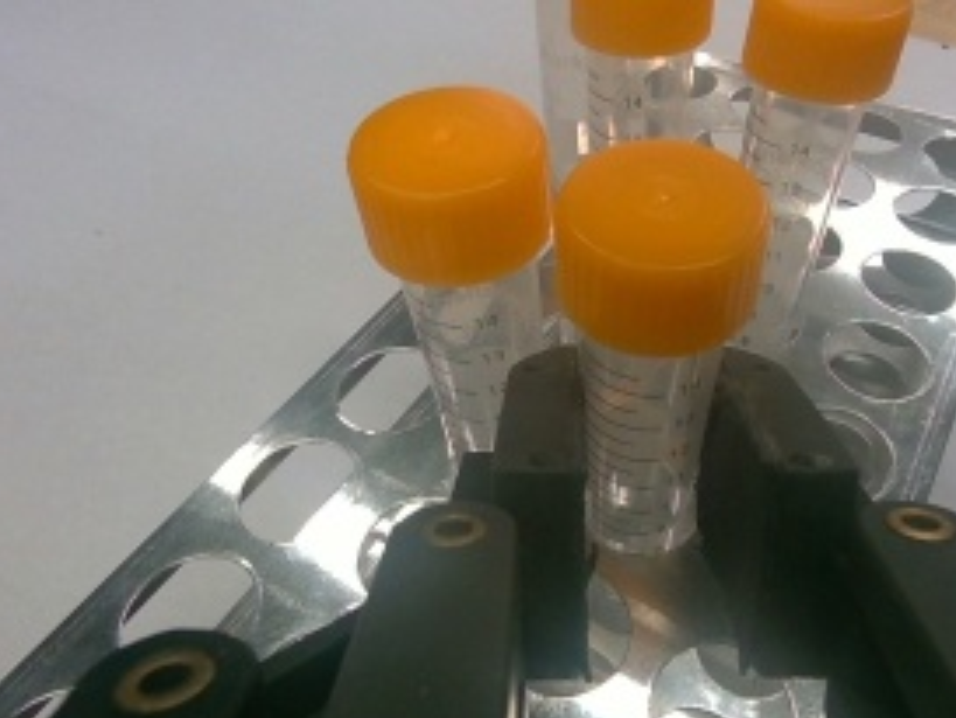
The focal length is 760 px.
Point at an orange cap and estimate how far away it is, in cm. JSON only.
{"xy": [446, 159], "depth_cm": 7.5}
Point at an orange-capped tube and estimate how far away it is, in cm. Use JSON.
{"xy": [695, 264], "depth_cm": 6.4}
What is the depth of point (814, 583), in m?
0.079
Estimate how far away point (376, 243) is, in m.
0.083
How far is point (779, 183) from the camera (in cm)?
11.5
